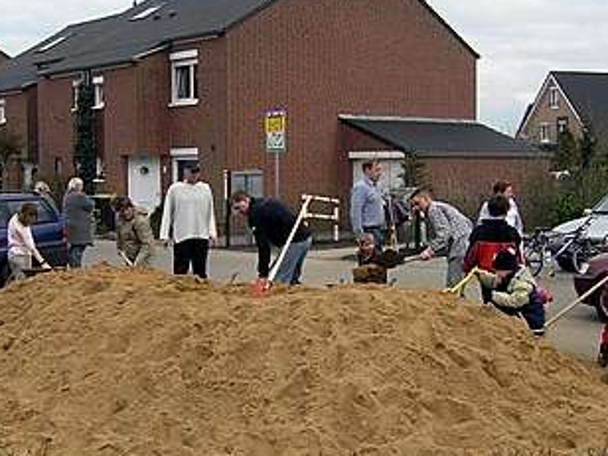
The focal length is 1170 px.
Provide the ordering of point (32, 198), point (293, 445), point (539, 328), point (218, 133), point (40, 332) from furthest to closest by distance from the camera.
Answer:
point (218, 133)
point (32, 198)
point (539, 328)
point (40, 332)
point (293, 445)

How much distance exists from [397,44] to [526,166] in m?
6.68

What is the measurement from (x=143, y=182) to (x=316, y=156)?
611cm

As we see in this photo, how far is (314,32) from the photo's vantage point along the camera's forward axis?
37.2m

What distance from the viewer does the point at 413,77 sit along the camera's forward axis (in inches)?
1563

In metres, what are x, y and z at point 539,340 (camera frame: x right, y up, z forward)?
(1.79, -0.86, 8.86)

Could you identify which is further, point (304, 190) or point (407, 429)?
point (304, 190)

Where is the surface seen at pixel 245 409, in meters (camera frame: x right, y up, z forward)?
(-0.36, -1.11, 7.11)

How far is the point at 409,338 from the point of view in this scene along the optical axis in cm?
770

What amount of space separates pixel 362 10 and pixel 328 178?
5727mm

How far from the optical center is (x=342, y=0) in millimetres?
37953

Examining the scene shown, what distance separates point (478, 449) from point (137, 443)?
200 cm

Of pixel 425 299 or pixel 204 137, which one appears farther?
pixel 204 137

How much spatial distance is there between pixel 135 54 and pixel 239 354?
31.7m

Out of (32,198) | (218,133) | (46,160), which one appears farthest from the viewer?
(46,160)

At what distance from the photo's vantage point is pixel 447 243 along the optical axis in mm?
12224

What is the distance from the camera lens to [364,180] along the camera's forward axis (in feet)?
51.9

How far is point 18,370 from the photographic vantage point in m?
8.73

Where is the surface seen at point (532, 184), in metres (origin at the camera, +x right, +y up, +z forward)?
(5.32, 1.01, 27.28)

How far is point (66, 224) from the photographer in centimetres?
1734

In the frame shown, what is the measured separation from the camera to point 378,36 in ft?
127

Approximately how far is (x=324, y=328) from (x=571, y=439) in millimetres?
1824

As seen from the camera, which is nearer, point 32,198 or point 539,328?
point 539,328
